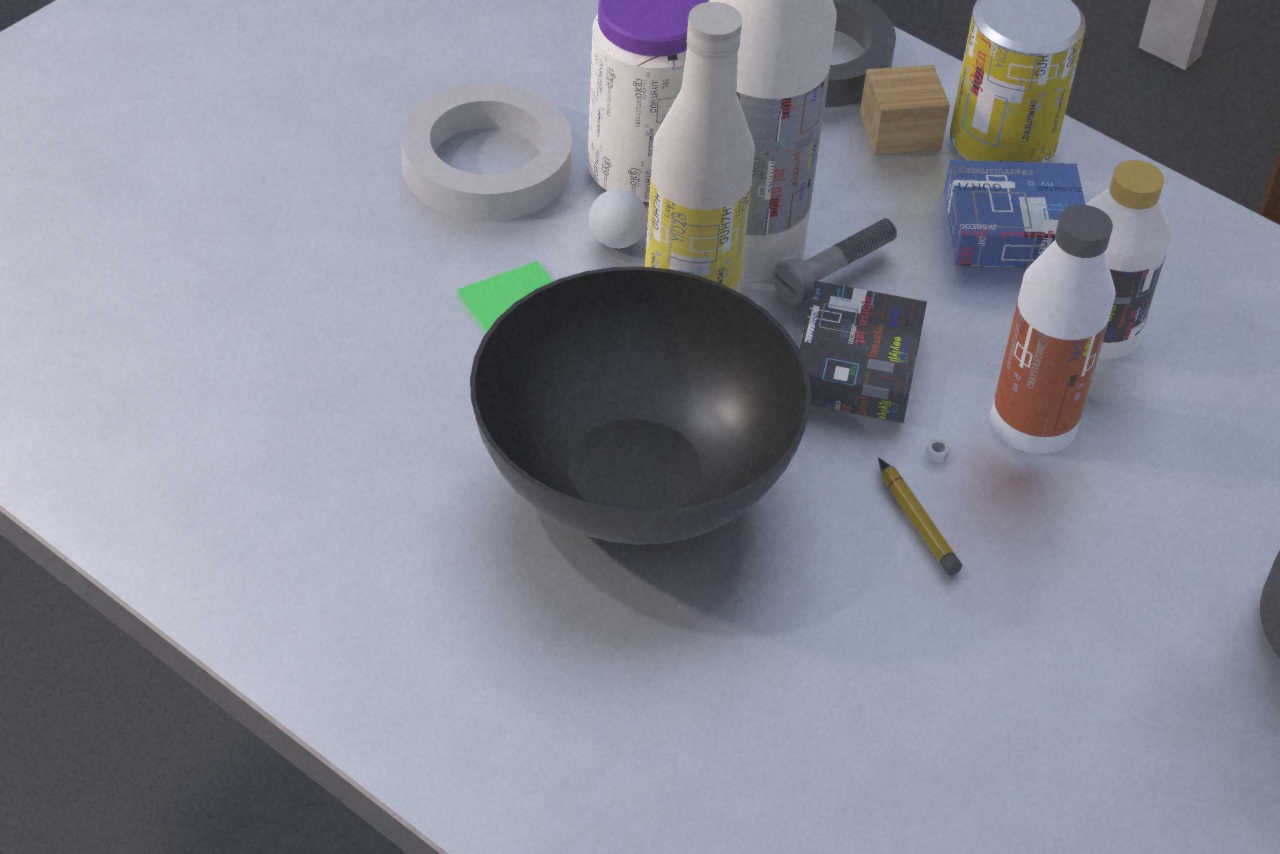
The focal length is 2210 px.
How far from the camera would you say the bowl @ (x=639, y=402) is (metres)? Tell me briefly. 1.34 meters, roughly.
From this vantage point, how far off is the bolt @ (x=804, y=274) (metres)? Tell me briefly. About 1.39 meters from the camera.
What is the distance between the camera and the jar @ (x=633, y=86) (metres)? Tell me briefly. 1.40 meters.
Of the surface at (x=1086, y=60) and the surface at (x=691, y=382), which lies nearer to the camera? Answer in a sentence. The surface at (x=691, y=382) sits closer.
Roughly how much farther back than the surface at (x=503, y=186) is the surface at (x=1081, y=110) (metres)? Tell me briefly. by 1.36 meters
